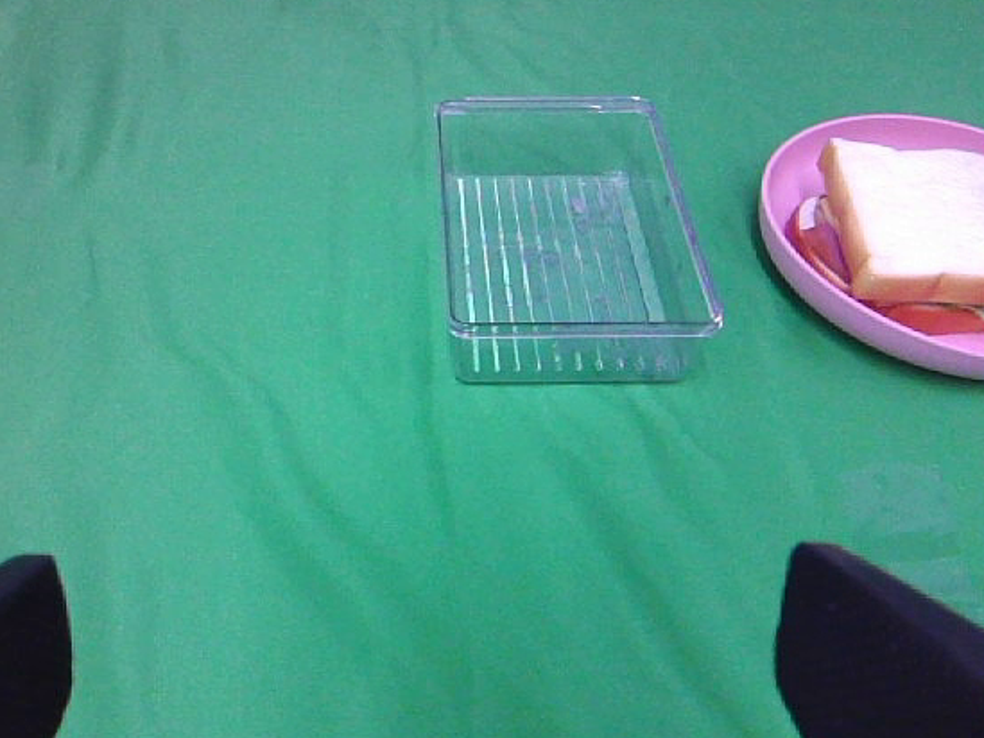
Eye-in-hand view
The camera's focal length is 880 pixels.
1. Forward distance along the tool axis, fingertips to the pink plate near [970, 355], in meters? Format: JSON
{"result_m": 0.31}
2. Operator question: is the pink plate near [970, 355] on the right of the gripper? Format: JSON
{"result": true}
